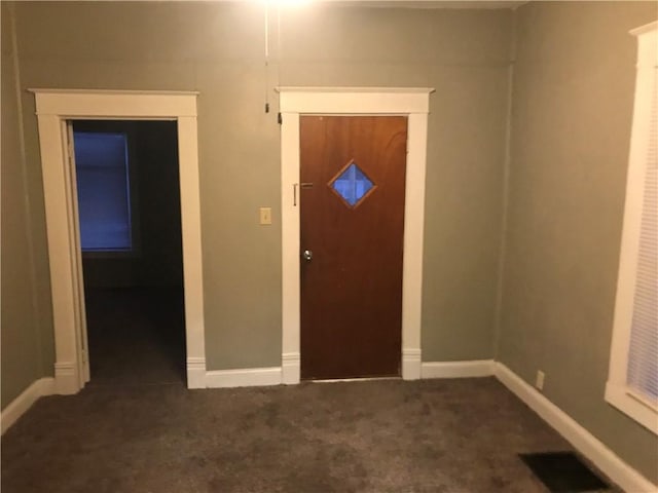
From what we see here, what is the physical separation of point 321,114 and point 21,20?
1.95m

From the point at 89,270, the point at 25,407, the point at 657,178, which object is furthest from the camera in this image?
the point at 89,270

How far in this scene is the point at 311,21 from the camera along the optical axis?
3309 mm

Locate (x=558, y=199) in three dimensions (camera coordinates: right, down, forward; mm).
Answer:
(1372, -279, 3000)

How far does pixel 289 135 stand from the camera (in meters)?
3.38

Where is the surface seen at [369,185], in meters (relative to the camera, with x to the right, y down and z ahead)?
(0.28, -0.43, 3.51)

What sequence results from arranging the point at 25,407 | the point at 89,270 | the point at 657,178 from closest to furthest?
the point at 657,178 → the point at 25,407 → the point at 89,270

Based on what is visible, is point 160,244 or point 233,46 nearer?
point 233,46

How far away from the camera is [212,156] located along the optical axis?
3.36 meters

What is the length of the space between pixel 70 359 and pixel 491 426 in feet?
9.24

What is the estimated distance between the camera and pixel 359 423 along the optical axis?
3090 mm

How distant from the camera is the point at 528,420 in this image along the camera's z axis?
10.3 ft

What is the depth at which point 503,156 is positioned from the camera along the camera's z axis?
11.8ft

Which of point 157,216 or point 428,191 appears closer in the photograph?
point 428,191

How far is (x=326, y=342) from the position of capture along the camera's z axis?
3650mm

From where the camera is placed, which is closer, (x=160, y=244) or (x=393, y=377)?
(x=393, y=377)

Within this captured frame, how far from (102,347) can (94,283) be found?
244cm

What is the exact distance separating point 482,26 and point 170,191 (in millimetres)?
4462

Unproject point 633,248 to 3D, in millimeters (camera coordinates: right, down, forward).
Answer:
(1451, 7, 2391)

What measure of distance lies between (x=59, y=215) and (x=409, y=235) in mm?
2377

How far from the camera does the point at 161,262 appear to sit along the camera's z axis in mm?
6625

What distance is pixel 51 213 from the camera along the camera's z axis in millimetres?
3312

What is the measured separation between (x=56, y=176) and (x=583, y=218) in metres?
3.24
